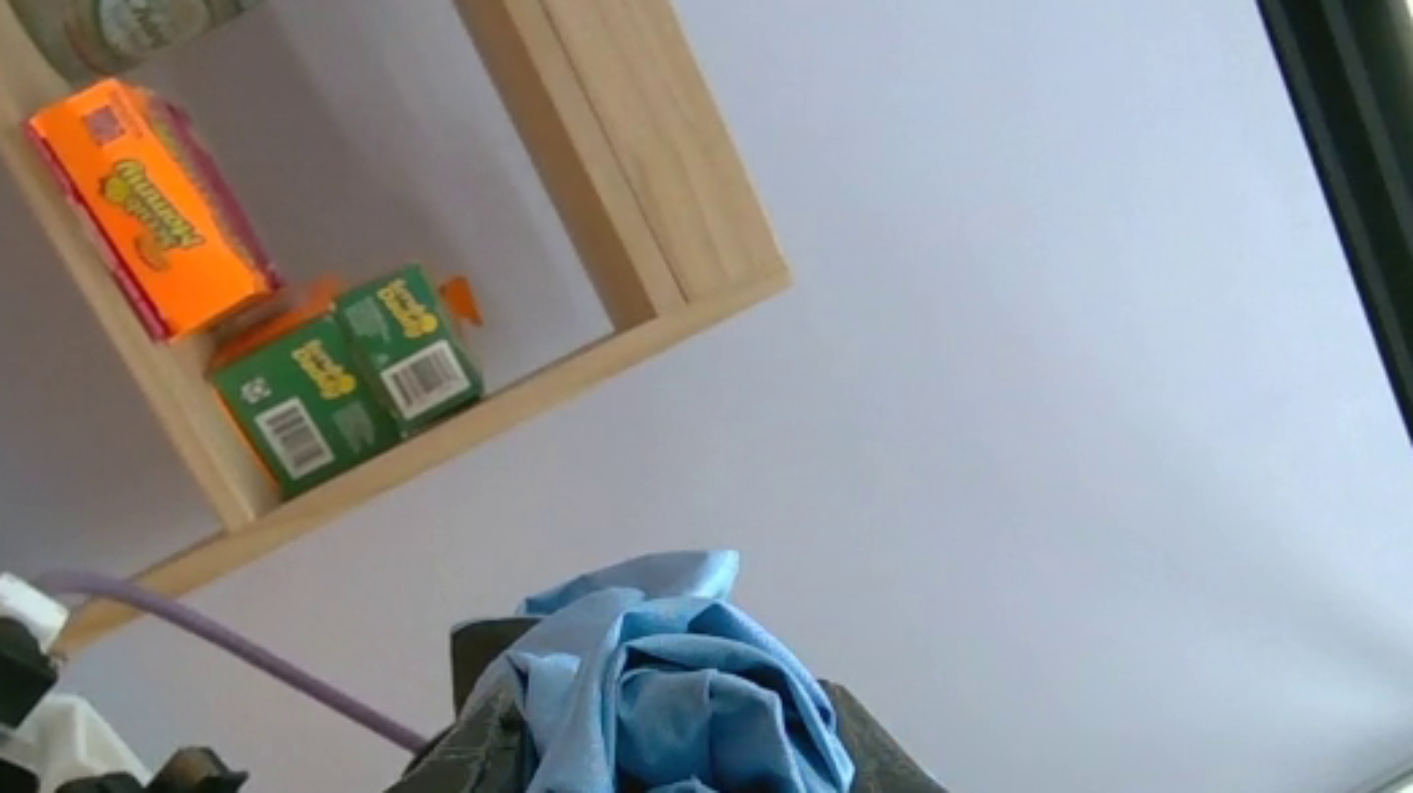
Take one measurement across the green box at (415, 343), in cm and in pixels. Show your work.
Physical size ≈ 4.8 cm
Edge pixels: (362, 370), (452, 326)
Size in pixels = √((452 − 362)² + (370 − 326)²) = 100 px
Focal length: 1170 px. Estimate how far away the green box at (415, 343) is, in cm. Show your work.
Distance = focal length × physical size ÷ size in pixels = 1170 × 4.8 ÷ 100 = 56.2 cm
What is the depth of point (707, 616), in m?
0.12
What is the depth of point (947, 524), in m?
0.83
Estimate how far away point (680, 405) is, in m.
0.79
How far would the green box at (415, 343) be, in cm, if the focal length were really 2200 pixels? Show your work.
Distance = focal length × physical size ÷ size in pixels = 2200 × 4.8 ÷ 100 = 105.6 cm
